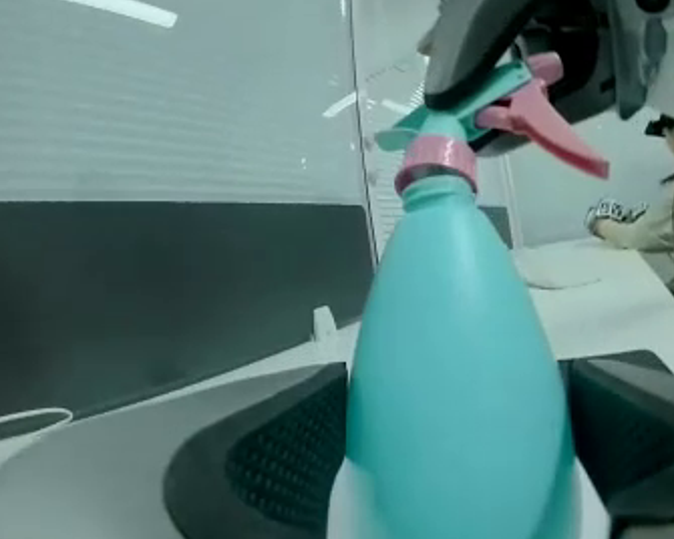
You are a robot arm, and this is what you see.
Where in the image can you see the bottle? Don't guess: give None if it isn't shown. column 465, row 427
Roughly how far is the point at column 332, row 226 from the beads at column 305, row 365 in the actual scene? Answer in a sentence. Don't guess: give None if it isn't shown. None
